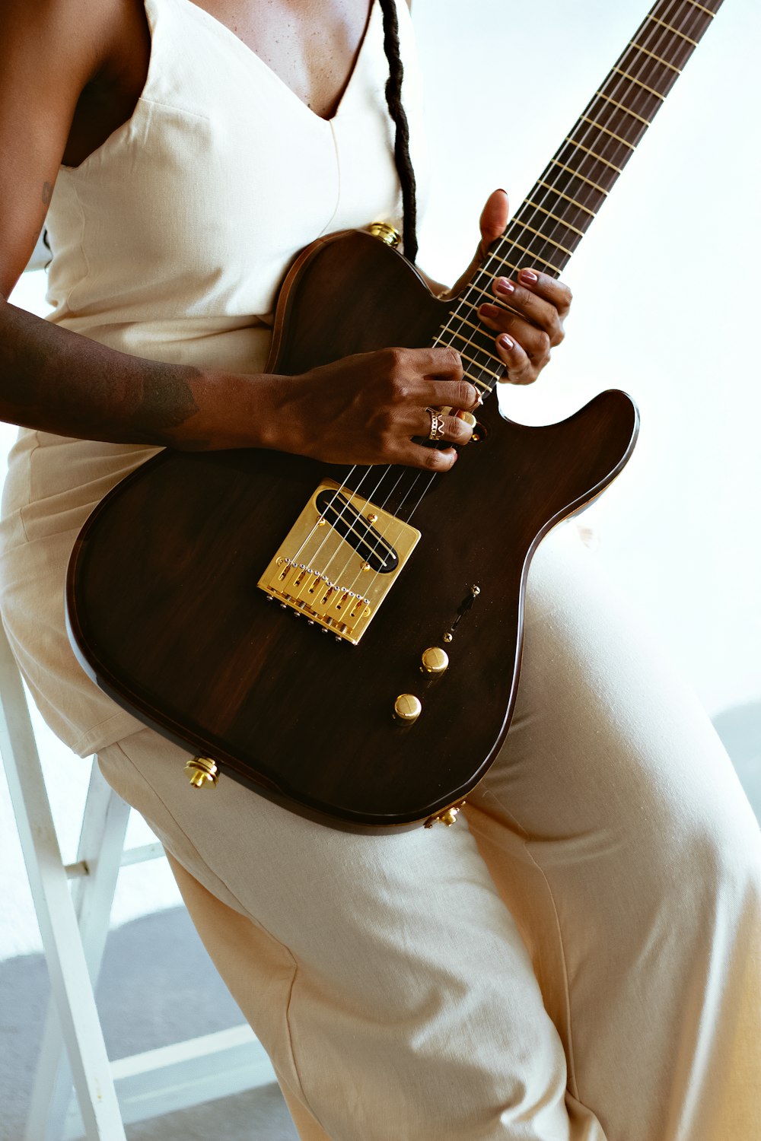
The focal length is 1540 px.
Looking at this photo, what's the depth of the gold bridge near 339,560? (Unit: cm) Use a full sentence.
The z-distance from the camera to the gold bridge near 339,560 is 104.8 cm.
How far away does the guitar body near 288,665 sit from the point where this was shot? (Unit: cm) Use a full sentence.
The camera is separated from the guitar body near 288,665 by 102.8 cm.
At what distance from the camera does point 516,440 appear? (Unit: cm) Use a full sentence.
Point 516,440 has a depth from the camera of 110.0 cm.
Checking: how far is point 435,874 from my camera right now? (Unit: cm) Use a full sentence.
Relative to the camera, point 435,874 sits at a depth of 104.5 cm.
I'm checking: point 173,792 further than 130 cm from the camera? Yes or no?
No
